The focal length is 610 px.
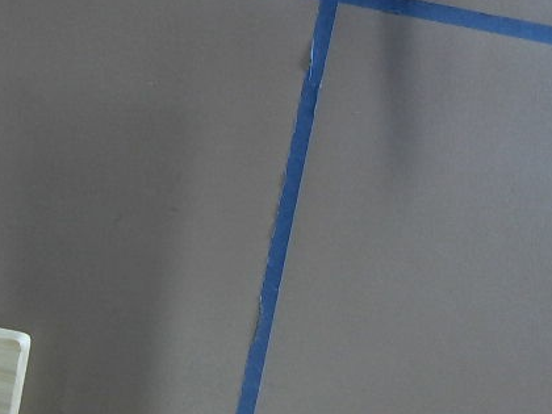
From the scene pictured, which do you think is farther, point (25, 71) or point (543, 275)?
point (543, 275)

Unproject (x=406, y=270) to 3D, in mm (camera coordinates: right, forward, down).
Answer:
(75, 359, 36)

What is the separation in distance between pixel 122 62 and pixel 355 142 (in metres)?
0.14

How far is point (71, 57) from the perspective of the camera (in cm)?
33.7

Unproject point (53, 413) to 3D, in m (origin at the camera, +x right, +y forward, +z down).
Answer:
(-0.129, 0.349, 0.119)

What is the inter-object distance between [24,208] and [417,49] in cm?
24.4

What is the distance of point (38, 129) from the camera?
0.34m

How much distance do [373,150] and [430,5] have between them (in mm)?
89

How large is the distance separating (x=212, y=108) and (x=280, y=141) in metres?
0.04

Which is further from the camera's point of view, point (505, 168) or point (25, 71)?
point (505, 168)

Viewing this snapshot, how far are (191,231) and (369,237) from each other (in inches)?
4.05

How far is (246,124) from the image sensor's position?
34.7 cm

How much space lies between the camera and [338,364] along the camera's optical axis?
36.0cm

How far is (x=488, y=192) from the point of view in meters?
0.36

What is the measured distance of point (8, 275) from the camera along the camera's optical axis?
1.123 ft

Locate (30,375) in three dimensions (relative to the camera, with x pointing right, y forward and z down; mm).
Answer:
(-141, 347, 97)

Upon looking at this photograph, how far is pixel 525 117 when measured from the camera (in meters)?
0.36

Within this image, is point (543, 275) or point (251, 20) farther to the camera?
point (543, 275)

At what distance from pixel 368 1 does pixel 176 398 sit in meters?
0.25

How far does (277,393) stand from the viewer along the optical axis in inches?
14.10

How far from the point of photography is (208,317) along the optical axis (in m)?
0.35
